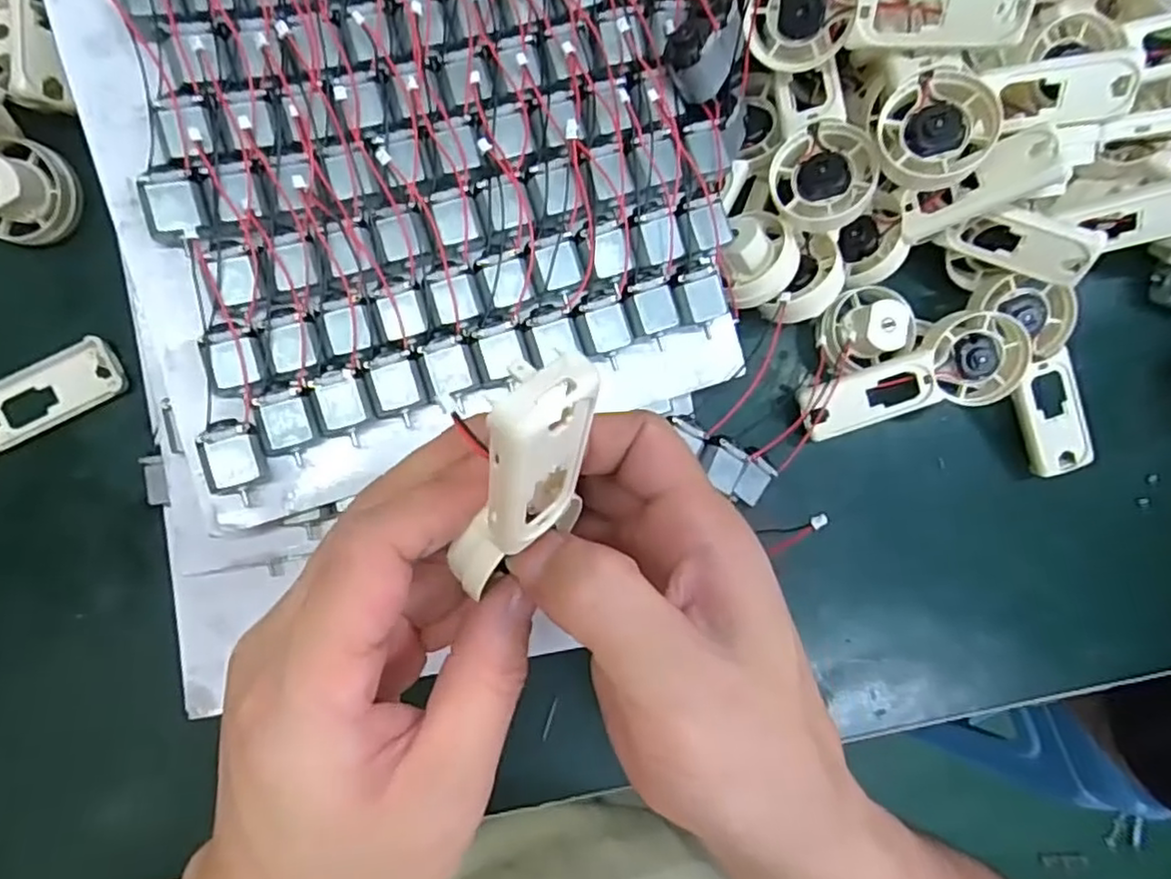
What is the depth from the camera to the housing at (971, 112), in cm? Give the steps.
Edges: (862, 102), (1134, 98)
Physical span across the line of sight ≈ 10.3 cm
Apparent span = √((1134 - 862)² + (102 - 98)²) = 272 px
Focal length ≈ 680 px
Depth = focal length · physical span / apparent span = 680 · 10.3 / 272 = 25.8 cm
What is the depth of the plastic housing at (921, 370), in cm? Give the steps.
Edges: (796, 397), (1032, 346)
Physical span across the line of sight ≈ 10.4 cm
Apparent span = √((1032 - 796)² + (397 - 346)²) = 241 px
Depth = focal length · physical span / apparent span = 680 · 10.4 / 241 = 29.3 cm
